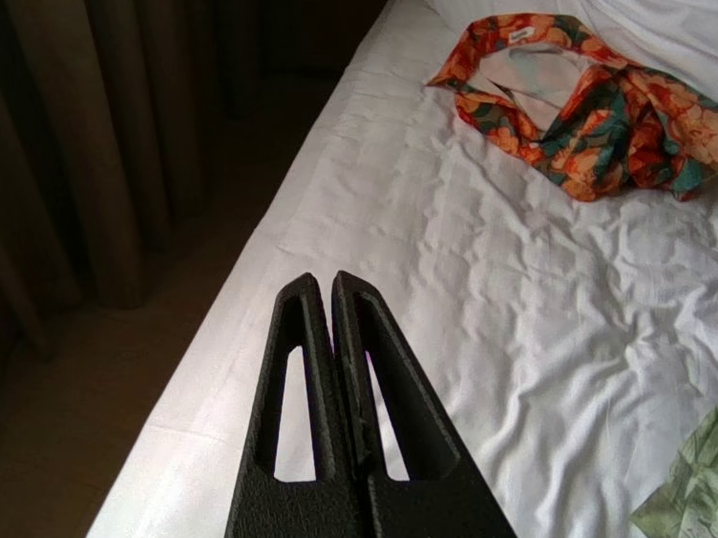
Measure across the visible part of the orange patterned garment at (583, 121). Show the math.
Physical size: about 20.0 cm
Edges: (550, 178), (622, 57)
Size in the image = sqrt((622 - 550)^2 + (178 - 57)^2) = 141 px
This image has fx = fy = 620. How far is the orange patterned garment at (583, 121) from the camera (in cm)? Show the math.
Depth = focal length * physical size / size in the image = 620 * 20.0 / 141 = 87.9 cm
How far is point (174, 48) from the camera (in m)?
1.38
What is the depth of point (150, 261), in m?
1.64
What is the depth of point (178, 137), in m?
1.52
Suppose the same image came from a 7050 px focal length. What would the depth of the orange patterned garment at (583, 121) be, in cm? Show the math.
Depth = focal length * physical size / size in the image = 7050 * 20.0 / 141 = 1000.0 cm
